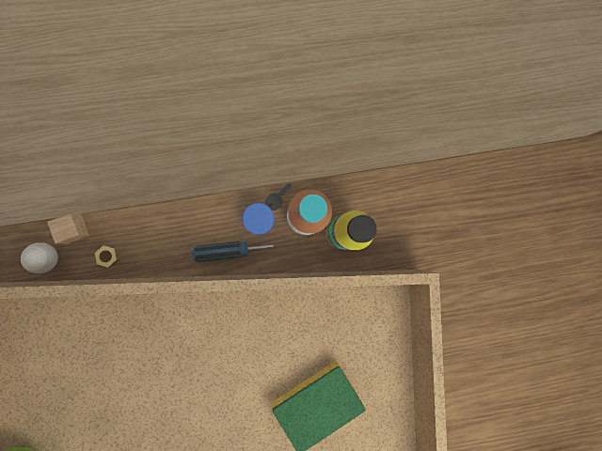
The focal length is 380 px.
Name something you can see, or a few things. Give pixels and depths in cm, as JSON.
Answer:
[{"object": "key", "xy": [277, 198], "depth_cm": 53.1}, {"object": "bottle", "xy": [308, 212], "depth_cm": 40.9}, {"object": "block", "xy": [68, 228], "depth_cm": 48.5}, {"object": "ball", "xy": [39, 257], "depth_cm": 47.5}]

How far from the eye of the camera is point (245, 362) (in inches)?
20.36

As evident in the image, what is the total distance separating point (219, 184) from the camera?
139.5 centimetres

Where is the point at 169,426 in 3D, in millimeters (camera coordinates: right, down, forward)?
(-174, 267, 507)

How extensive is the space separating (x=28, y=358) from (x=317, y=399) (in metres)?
0.382

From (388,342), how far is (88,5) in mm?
1584

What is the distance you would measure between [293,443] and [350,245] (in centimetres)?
26.9

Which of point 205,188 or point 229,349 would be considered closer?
point 229,349

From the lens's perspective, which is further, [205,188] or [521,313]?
[205,188]

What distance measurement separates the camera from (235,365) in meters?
0.516

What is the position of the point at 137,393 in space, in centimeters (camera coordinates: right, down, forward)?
(-21.7, 22.3, 50.7)

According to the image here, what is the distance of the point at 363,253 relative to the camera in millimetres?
537

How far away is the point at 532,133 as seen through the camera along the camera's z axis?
4.846ft

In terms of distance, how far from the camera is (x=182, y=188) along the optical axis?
138.6cm

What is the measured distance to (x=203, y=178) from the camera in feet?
4.568

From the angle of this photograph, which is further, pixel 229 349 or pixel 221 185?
pixel 221 185

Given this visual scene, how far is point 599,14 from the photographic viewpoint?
151.9 centimetres

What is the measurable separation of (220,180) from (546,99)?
1.299 m
